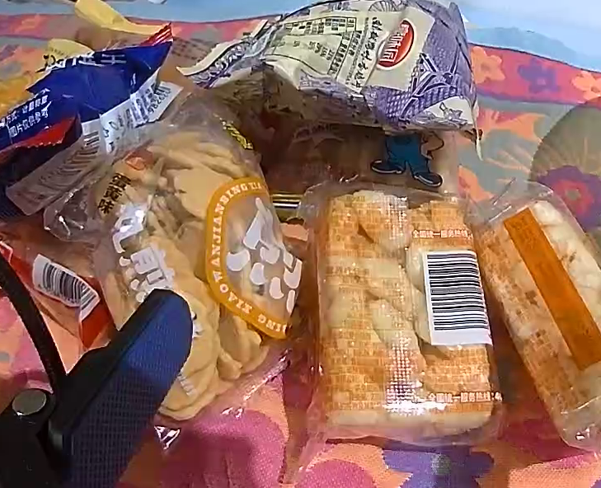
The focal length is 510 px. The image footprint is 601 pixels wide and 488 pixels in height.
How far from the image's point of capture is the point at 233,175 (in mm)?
159

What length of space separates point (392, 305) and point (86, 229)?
95 millimetres

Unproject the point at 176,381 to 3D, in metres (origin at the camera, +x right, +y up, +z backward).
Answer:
(-0.035, -0.039, -0.136)

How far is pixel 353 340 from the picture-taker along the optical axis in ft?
0.44

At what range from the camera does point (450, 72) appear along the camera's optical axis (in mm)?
160

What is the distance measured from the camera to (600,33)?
36.5 centimetres

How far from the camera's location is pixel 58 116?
0.12 m

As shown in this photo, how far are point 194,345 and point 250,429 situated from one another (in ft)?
0.11

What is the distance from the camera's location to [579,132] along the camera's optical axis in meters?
0.24

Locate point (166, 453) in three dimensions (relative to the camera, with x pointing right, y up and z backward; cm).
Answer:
(-4.3, -6.6, -14.5)

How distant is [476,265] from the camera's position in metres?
0.14

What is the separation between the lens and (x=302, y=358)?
0.17 m

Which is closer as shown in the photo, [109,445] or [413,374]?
[109,445]

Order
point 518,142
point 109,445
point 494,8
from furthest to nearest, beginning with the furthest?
point 494,8
point 518,142
point 109,445

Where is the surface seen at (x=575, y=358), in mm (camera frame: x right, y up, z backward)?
(66, -32, -112)

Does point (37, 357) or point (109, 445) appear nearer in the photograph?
point (109, 445)

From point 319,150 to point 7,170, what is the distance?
12.1cm

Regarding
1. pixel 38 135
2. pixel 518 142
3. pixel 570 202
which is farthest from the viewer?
pixel 518 142

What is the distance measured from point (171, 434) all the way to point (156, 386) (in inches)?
2.40

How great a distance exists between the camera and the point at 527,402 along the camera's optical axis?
5.82 inches

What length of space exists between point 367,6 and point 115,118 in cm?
10.5

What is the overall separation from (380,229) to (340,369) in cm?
4.6

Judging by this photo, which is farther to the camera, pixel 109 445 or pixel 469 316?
pixel 469 316
